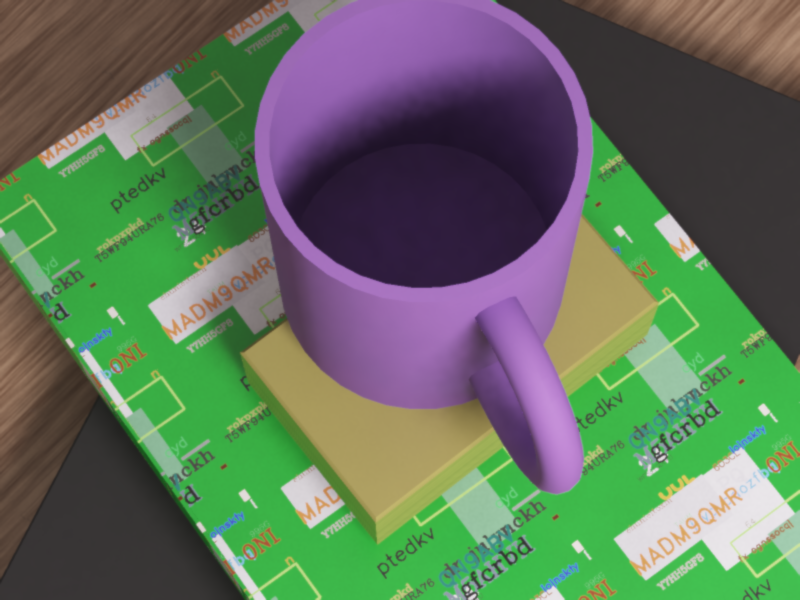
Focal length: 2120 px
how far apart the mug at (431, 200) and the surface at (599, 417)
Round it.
7 cm
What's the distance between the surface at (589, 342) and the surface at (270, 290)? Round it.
9 cm
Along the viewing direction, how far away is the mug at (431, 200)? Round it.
52 cm
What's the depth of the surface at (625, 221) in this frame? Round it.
55 cm
